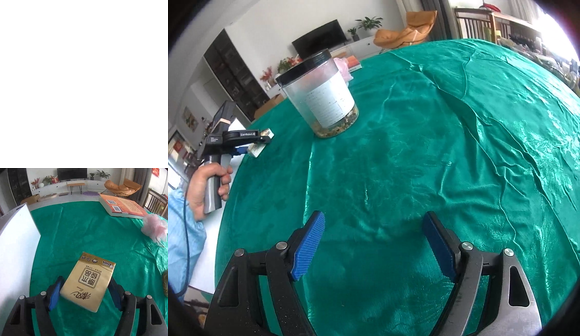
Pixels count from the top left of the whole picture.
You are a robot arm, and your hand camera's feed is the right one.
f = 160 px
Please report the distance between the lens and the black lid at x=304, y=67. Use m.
0.137 metres
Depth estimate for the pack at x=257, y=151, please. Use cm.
28.9 centimetres
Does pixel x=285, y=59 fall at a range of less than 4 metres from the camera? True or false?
true
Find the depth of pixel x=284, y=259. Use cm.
6.2 centimetres
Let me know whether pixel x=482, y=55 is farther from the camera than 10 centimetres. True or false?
true
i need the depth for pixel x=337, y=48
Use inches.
75.1 inches
